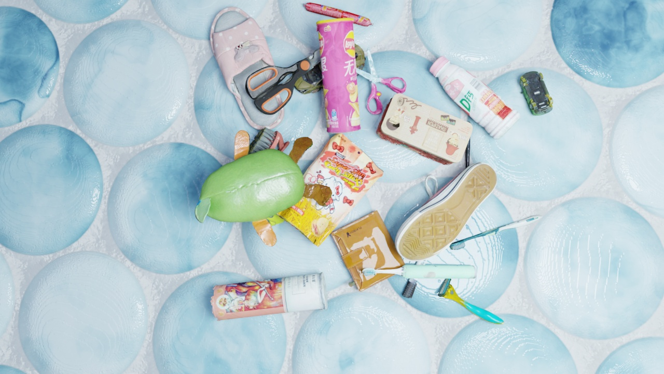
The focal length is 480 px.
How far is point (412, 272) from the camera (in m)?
0.902
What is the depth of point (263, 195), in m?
0.839
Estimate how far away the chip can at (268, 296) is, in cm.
92.2
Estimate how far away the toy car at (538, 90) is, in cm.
95.2
